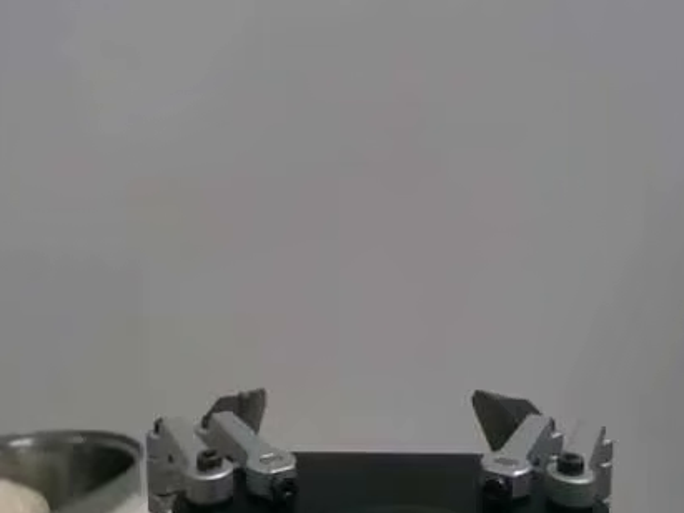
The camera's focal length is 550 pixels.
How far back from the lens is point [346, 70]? 57.1 cm
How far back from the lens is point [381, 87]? 56.3 cm
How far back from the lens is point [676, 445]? 51.5 cm
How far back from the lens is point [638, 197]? 51.8 cm
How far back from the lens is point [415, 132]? 55.7 cm
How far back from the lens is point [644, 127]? 51.5 cm
